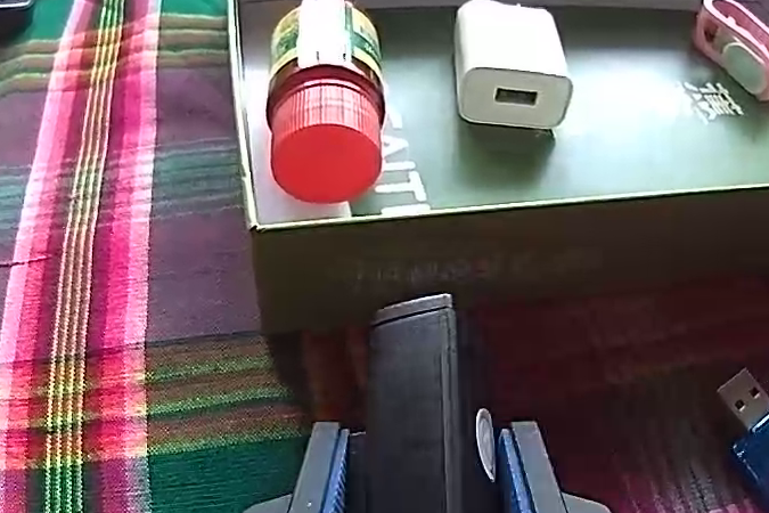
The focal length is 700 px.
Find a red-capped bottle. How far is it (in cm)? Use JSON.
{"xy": [325, 105], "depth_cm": 16.1}
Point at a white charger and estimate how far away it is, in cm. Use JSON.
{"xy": [513, 65], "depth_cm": 19.4}
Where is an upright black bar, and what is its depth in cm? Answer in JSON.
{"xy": [418, 481], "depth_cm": 10.4}
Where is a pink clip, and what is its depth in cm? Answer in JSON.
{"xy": [746, 48], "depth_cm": 23.0}
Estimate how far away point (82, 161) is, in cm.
18.6
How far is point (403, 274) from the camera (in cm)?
14.7
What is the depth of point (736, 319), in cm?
17.3
